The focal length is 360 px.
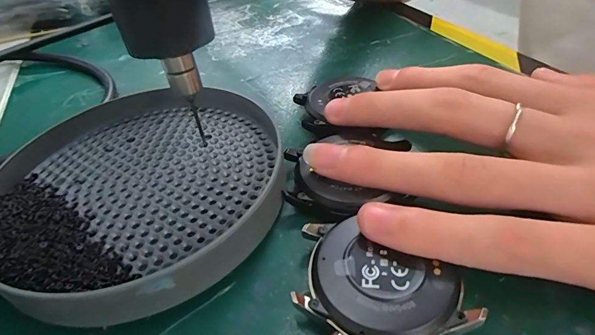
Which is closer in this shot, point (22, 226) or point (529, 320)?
point (529, 320)

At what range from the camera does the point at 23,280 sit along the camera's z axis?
11.4 cm

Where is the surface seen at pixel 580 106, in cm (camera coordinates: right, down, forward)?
(9.9, -2.1, 12.6)

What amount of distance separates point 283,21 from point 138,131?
0.543ft

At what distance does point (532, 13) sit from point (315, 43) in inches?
6.34

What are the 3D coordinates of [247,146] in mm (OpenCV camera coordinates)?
(-22, -10, 163)

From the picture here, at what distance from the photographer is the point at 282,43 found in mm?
261

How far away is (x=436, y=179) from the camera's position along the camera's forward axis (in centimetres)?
12.0

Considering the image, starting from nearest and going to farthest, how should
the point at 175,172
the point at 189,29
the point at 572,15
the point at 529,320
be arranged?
the point at 529,320 → the point at 189,29 → the point at 175,172 → the point at 572,15

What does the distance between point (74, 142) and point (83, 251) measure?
0.074 m

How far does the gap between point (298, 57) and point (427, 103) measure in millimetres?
132

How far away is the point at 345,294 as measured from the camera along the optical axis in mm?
105

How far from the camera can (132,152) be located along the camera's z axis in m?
0.168

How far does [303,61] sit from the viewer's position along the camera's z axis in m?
0.241

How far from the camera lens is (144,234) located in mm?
132

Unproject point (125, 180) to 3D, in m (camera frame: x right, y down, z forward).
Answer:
(-0.072, 0.005, 0.155)

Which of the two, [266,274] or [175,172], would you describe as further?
[175,172]

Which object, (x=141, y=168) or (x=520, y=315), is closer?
(x=520, y=315)

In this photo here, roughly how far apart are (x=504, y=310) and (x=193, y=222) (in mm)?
105

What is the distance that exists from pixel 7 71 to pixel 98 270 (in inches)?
9.15

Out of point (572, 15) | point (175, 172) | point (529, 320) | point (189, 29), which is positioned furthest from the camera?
point (572, 15)

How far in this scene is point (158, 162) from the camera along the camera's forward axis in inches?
6.34

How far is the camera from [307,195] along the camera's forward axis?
13.8 cm
